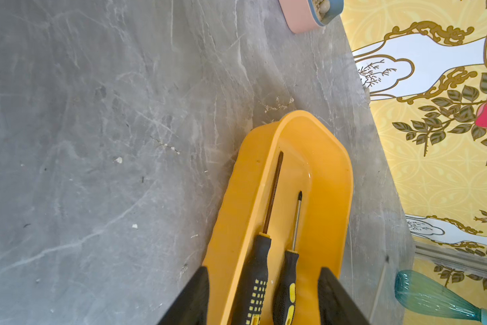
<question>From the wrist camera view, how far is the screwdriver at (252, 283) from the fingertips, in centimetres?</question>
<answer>17cm.</answer>
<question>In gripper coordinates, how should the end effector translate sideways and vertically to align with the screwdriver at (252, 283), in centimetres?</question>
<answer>1cm left, 14cm down.</answer>
